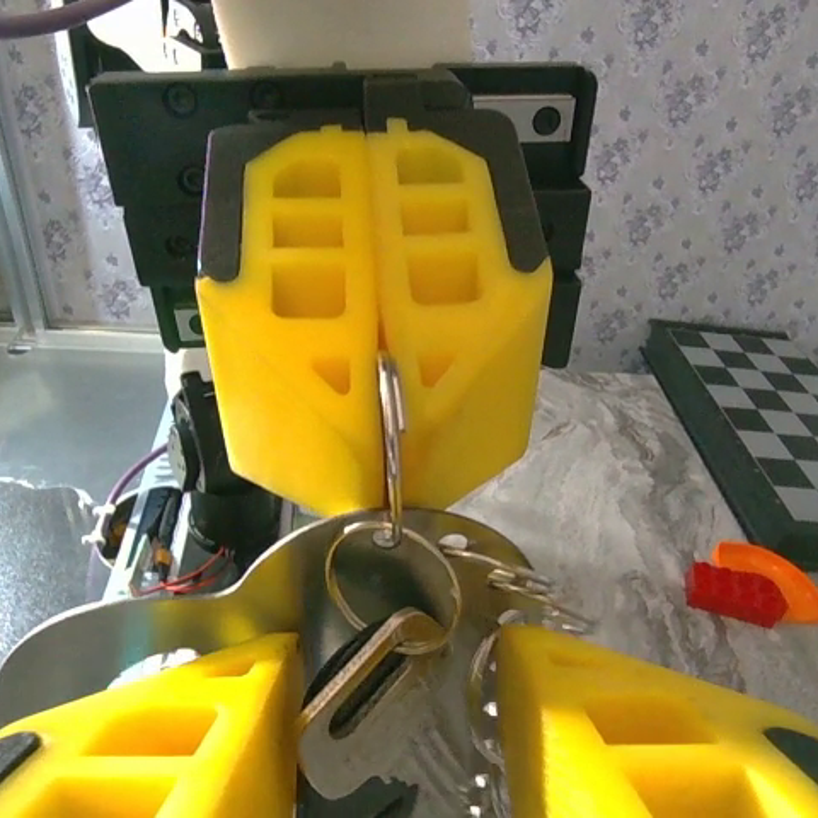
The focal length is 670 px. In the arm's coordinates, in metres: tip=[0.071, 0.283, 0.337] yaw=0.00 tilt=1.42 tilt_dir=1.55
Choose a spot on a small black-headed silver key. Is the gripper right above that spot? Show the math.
Small black-headed silver key: pixel (358, 675)
Spot straight below the gripper: (401, 661)
Offset right in the picture ~ -0.007 m
Offset up in the picture ~ -0.009 m
Picture right, in the arm's axes = (cos(yaw), sin(yaw)) = (cos(0.00), sin(0.00)) = (1.000, 0.000)
Picture up, in the arm's axes = (-sin(yaw), cos(yaw)) = (0.000, 1.000)
Move = offset right * picture right + offset up * picture up = -0.007 * (1.000, 0.000) + (-0.009) * (0.000, 1.000) = (-0.007, -0.009) m
Goal = tip + move = (0.071, 0.283) + (-0.007, -0.009) = (0.064, 0.274) m
Distance to move = sqrt((-0.007)**2 + (-0.009)**2) = 0.011 m
Lined up (within 0.02 m)? 0.011 < 0.02, so yes
